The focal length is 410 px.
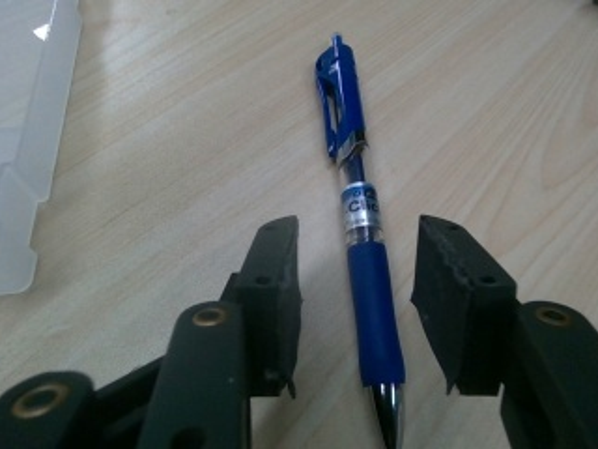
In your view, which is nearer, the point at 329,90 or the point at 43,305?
the point at 43,305

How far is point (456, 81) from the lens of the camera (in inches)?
6.59

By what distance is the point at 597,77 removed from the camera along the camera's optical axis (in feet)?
0.57

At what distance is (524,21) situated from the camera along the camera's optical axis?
0.19 meters

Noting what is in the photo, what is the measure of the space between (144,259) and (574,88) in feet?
0.61

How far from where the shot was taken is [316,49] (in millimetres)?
171

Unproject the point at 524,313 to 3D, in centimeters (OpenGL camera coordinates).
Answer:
(3.8, -1.5, -6.6)

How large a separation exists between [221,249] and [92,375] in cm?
4.7

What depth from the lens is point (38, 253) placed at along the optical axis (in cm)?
12.2

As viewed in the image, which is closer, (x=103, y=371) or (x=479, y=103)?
(x=103, y=371)

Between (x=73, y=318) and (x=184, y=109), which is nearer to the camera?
(x=73, y=318)

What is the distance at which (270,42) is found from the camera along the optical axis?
0.17 metres

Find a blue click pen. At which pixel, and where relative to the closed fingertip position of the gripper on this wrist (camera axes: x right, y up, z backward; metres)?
(372, 302), offset (0.005, -0.014, 0.002)

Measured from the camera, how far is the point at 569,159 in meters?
0.15

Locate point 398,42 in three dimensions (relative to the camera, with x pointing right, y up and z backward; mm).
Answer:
(44, 80, -176)

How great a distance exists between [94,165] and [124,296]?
48 mm

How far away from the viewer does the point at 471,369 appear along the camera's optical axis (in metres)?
0.07

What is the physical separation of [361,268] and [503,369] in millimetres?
51
